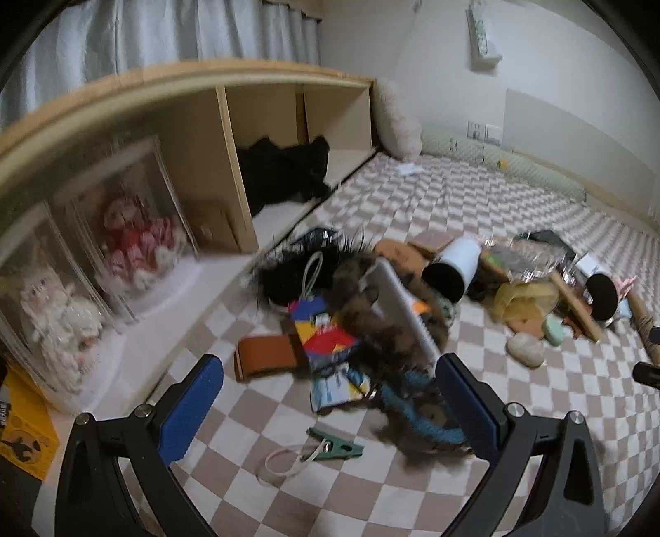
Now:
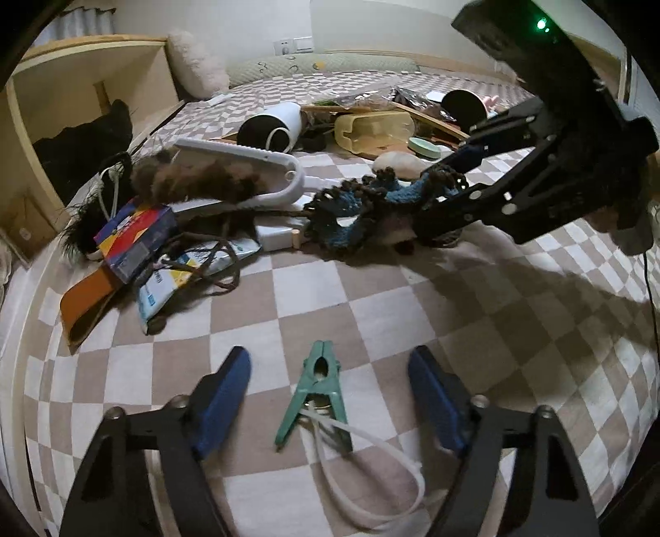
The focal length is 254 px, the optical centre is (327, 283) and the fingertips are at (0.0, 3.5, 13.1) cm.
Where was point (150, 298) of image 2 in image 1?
[328, 393]
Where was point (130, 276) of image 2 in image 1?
[318, 368]
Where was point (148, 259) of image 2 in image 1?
[334, 362]
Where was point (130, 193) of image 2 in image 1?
[326, 283]
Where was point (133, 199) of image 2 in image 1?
[324, 290]
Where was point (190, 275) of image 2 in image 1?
[361, 397]
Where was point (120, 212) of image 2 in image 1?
[315, 297]
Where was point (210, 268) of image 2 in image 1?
[371, 396]
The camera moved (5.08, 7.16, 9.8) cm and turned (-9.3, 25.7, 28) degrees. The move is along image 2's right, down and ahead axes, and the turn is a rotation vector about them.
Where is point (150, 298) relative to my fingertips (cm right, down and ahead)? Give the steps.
Match in image 1: (328, 393)
Lens distortion: too large to triangulate
Estimated depth ≈ 12.7 cm
Right of the camera ≈ -10.8 cm
Down from the camera ≈ 0.9 cm
Offset = (right, down, depth) − fingertips = (-10.8, 0.9, 12.7) − (0.0, 3.5, 13.1) = (-10.8, -2.6, -0.4) cm
Would the fingertips close on that exact spot? no
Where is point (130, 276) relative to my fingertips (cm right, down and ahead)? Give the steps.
Match in image 1: (318, 368)
Lens distortion: too large to triangulate
Estimated depth ≈ 13.2 cm
Right of the camera ≈ -13.2 cm
Down from the camera ≈ -0.5 cm
Offset = (right, down, depth) − fingertips = (-13.2, -0.5, 13.2) − (0.0, 3.5, 13.1) = (-13.2, -4.0, 0.1) cm
Would the fingertips close on that exact spot? no
